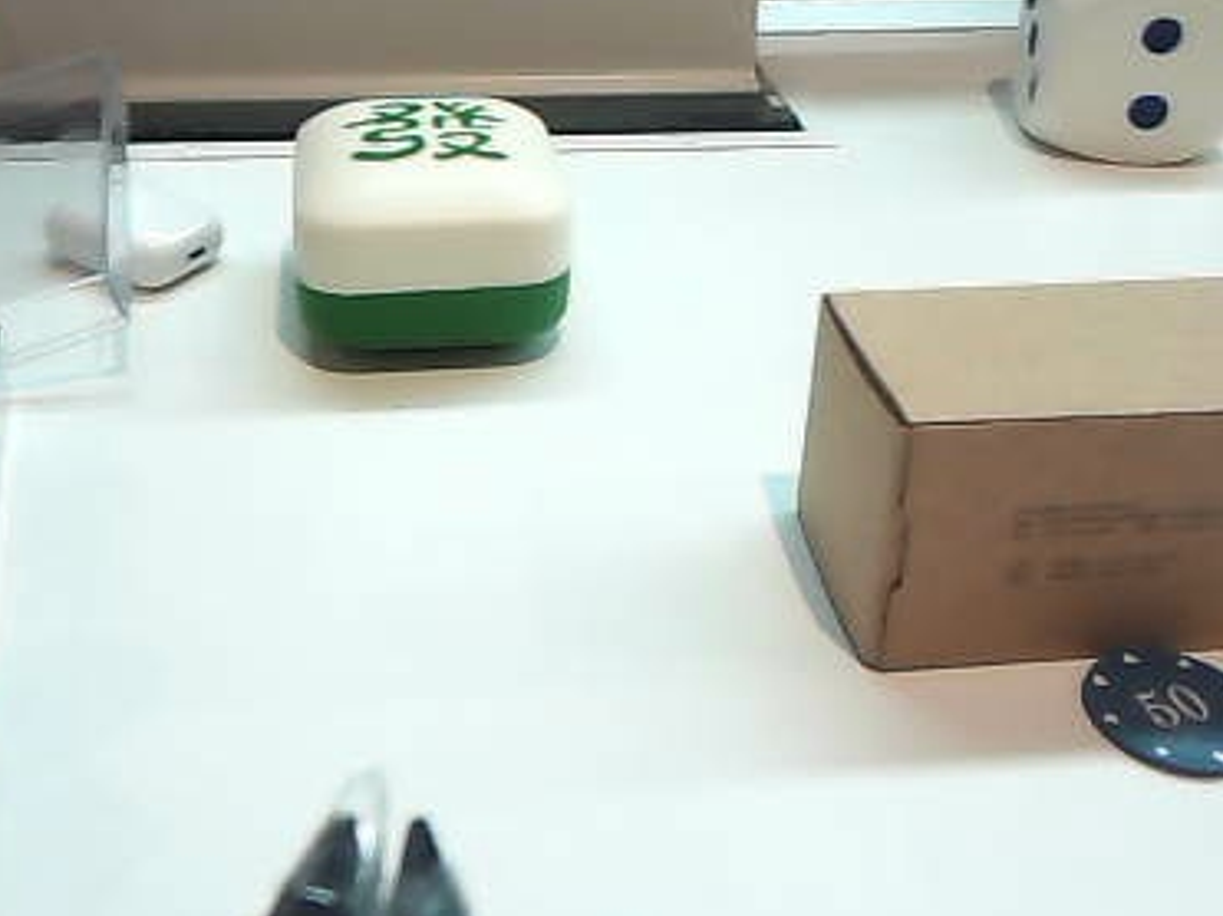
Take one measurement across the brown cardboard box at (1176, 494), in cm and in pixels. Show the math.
True size ≈ 8.9 cm
Edge pixels: (1167, 280), (1183, 648)
Size in pixels = √((1183 − 1167)² + (648 − 280)²) = 368 px
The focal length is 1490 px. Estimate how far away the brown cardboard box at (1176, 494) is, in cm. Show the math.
Distance from the camera = focal length × true size ÷ size in pixels = 1490 × 8.9 ÷ 368 = 36.0 cm
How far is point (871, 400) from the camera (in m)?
0.336
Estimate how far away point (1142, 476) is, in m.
0.329
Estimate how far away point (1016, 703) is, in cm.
33.7
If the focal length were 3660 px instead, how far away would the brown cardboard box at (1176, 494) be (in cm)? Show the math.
Distance from the camera = focal length × true size ÷ size in pixels = 3660 × 8.9 ÷ 368 = 88.5 cm
